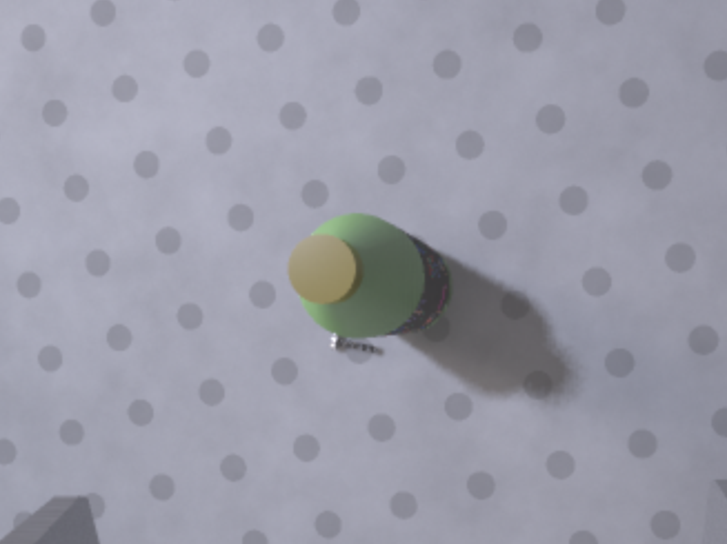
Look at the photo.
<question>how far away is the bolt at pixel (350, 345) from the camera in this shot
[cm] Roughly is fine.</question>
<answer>49 cm</answer>
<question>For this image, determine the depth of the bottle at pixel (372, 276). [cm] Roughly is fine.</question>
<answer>33 cm</answer>
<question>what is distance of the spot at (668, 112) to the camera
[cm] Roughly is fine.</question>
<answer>45 cm</answer>
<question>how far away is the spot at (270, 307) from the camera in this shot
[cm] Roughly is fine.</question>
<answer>51 cm</answer>
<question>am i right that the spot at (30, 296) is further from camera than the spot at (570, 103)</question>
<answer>yep</answer>
